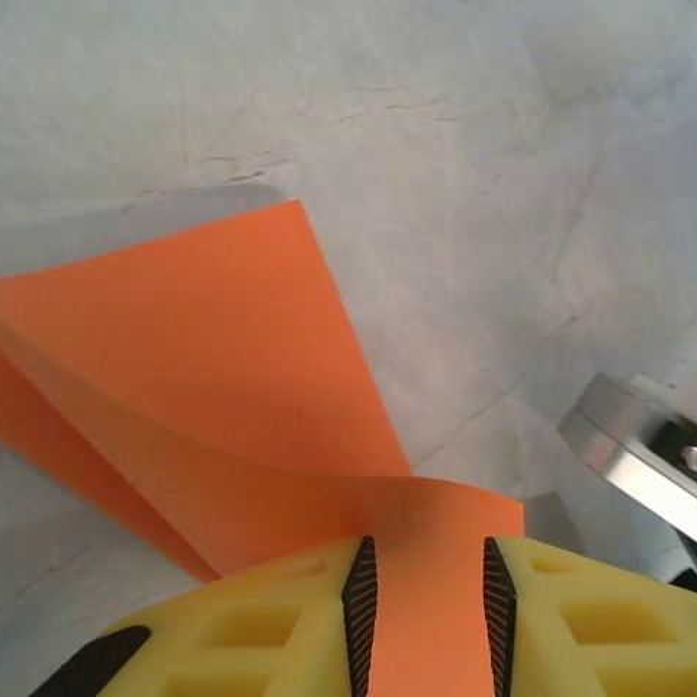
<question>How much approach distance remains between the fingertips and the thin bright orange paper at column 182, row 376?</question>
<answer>0.028 m.</answer>
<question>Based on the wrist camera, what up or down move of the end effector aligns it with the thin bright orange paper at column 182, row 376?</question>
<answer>Up by 0.020 m.</answer>
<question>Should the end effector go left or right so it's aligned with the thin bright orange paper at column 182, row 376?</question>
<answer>Left.</answer>
